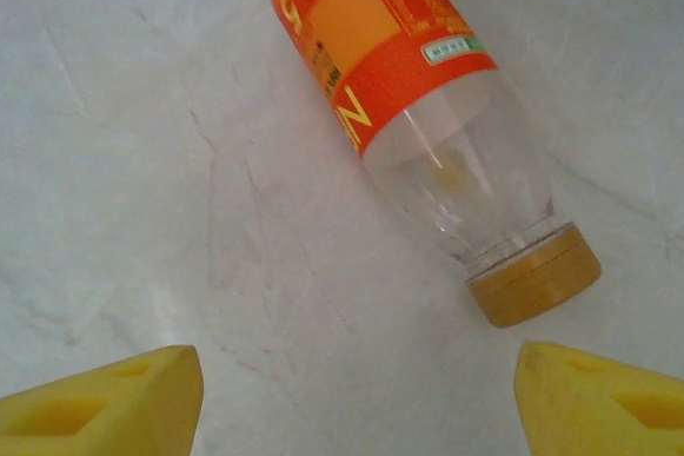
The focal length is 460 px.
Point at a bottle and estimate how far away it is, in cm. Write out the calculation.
Location: (427, 111)
Edge pixels: (363, 160), (499, 77)
Size in pixels = sqrt((499 - 363)^2 + (160 - 77)^2) = 159 px
Physical size ≈ 5.3 cm
Depth = focal length * physical size / size in pixels = 460 * 5.3 / 159 = 15.3 cm
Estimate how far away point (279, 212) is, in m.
0.199
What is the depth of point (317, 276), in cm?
18.8
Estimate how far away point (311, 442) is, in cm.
17.0
